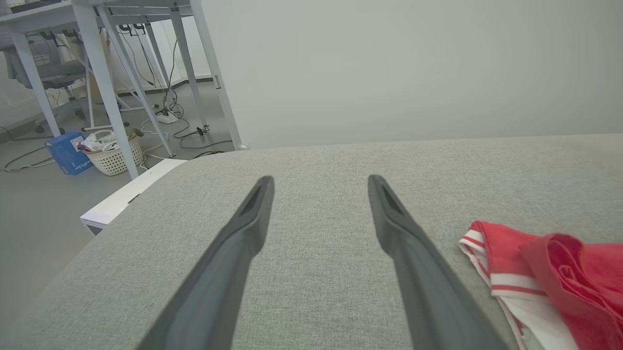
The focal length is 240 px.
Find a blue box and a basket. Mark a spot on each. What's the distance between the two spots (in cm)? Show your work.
Blue box: at (65, 153), depth ≈ 125.4 cm
Basket: at (114, 156), depth ≈ 117.6 cm
Difference across the image ≈ 35.9 cm
Depth difference = 125.4 - 117.6 = 7.8 cm
Distance = sqrt(difference across the image^2 + depth difference^2) = sqrt(35.9^2 + 7.8^2) = 36.7 cm
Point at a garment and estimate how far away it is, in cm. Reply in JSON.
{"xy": [560, 271], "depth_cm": 14.0}
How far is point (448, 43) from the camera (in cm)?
50.6
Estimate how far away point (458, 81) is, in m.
0.545
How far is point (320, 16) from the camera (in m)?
0.519
